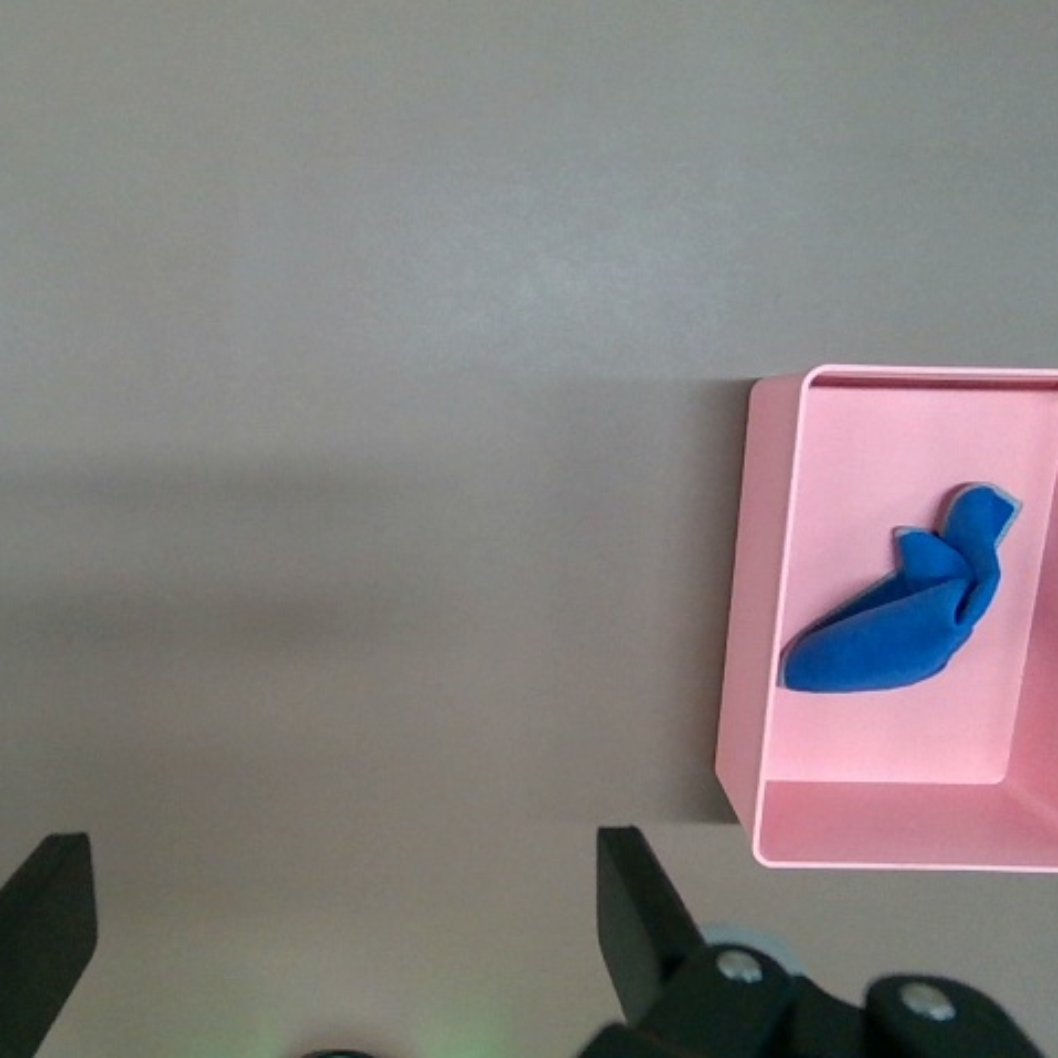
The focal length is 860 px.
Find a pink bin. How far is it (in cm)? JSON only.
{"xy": [970, 769], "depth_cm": 64.8}
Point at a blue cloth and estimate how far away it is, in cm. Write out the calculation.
Position in the image: (897, 632)
Edge pixels: (833, 692), (1013, 497)
Size in pixels = sqrt((1013 - 833)**2 + (692 - 497)**2) = 265 px
Actual size ~ 18.4 cm
Distance from the camera = focal length * actual size / size in pixels = 860 * 18.4 / 265 = 59.7 cm
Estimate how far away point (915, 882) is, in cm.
66.6
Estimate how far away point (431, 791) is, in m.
0.66
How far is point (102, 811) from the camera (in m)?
0.66
